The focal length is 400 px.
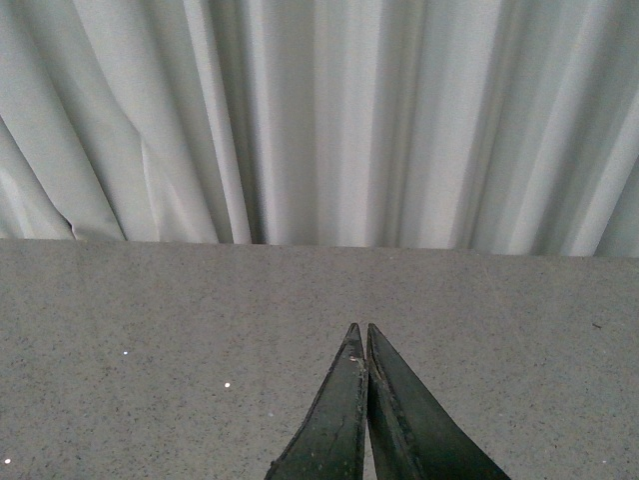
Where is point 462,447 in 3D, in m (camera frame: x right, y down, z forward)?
(0.023, 0.032, 0.062)

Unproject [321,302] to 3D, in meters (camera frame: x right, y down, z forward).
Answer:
(0.003, 0.075, 0.521)

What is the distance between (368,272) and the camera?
57.8cm

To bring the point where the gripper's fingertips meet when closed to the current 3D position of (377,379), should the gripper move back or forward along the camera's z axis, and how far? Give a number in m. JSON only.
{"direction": "back", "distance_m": 0.021}

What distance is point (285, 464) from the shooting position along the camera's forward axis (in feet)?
0.193

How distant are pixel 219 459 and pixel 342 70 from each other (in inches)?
18.34

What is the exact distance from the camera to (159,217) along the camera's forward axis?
62.5 cm

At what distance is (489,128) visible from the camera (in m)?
0.561

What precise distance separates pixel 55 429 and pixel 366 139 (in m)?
0.480

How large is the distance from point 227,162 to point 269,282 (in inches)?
7.01

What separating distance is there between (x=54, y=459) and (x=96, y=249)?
352 mm

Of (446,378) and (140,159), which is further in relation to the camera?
(140,159)

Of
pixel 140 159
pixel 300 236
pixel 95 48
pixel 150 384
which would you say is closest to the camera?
pixel 150 384

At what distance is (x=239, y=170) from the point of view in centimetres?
58.3

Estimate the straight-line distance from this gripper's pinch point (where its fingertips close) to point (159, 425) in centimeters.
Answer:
35.1

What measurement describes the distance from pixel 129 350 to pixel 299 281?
0.228 metres

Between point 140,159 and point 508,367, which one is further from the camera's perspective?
point 140,159

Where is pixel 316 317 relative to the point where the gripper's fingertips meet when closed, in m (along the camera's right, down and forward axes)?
(-0.013, 0.068, 0.397)

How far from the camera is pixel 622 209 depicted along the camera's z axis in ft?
1.928

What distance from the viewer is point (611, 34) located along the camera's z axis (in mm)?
471

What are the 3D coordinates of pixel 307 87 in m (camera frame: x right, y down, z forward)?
(-0.018, -0.214, 0.540)

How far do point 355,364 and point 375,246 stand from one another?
0.580 meters

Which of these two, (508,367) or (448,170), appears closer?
(508,367)

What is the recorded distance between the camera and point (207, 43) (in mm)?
462

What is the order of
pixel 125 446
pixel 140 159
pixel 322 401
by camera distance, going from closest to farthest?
1. pixel 322 401
2. pixel 125 446
3. pixel 140 159

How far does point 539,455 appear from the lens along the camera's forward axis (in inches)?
13.75

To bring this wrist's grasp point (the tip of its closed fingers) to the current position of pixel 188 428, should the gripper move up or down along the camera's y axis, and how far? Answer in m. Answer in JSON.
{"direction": "down", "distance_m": 0.150}
